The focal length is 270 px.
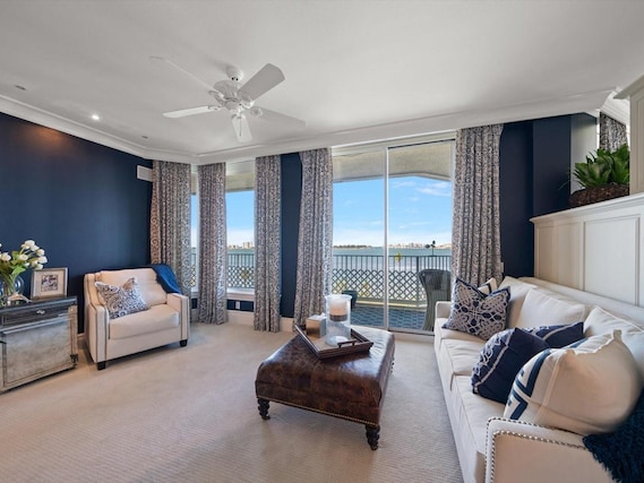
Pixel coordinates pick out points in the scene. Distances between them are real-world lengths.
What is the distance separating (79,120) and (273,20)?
2.88m

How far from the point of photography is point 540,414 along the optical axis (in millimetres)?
912

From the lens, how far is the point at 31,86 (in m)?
2.45

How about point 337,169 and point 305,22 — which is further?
point 337,169

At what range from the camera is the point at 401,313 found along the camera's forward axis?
4.52 m

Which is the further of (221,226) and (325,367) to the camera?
(221,226)

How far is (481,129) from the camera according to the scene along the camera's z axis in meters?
3.07

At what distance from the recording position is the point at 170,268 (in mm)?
3999

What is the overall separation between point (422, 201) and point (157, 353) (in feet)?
12.8

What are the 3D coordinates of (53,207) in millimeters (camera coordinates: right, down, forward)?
(-3105, -394, 3099)

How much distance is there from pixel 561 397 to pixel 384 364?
1115 millimetres

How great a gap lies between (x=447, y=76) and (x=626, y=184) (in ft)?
5.51

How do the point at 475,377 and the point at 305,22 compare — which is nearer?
the point at 475,377

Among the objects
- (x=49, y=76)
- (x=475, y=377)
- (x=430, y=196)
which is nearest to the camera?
(x=475, y=377)

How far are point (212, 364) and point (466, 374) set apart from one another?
2391mm

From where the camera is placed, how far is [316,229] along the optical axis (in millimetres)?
3758

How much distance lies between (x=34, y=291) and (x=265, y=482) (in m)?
3.10

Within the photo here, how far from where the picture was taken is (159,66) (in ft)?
6.96

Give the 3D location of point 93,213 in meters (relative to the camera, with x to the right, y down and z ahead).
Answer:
(-2.99, -0.37, 3.50)

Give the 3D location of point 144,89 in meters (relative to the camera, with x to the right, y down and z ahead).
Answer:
(-1.66, -1.42, 2.50)

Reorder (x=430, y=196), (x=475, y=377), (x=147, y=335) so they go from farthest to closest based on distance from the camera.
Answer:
(x=430, y=196), (x=147, y=335), (x=475, y=377)

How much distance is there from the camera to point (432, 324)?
11.6ft

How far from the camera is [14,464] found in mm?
1545
